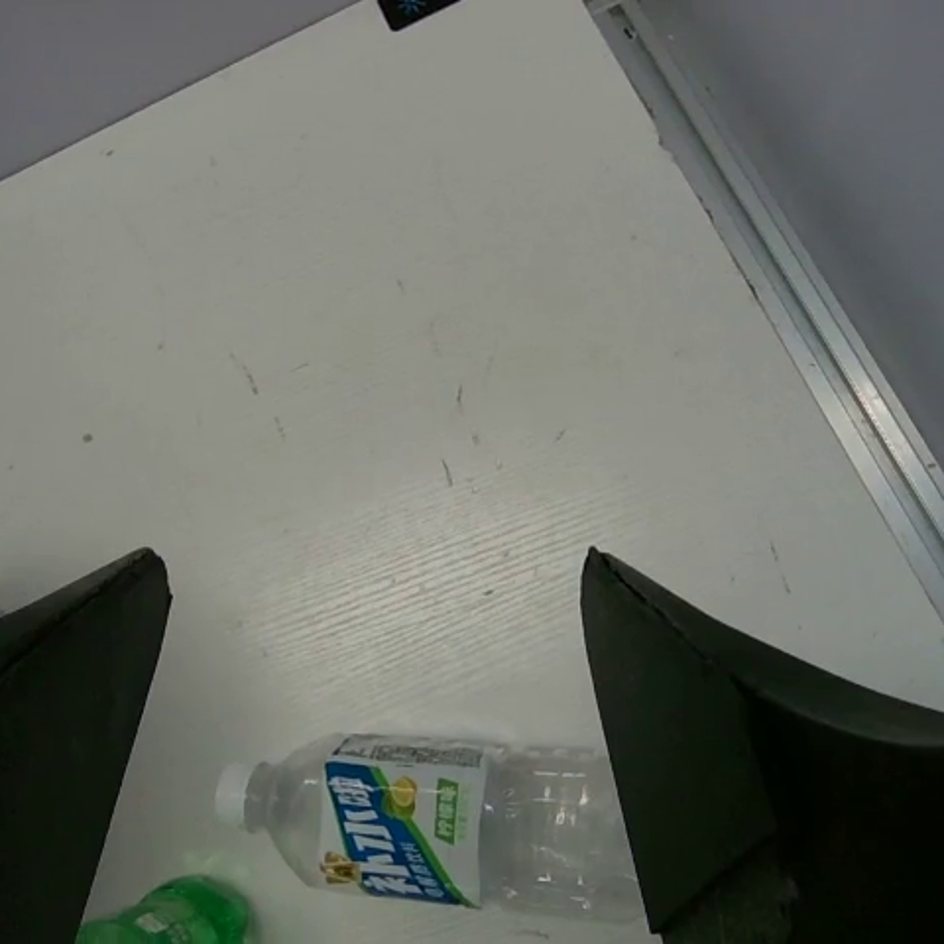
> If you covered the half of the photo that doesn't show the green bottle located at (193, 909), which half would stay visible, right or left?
left
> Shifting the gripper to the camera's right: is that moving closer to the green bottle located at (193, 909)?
no
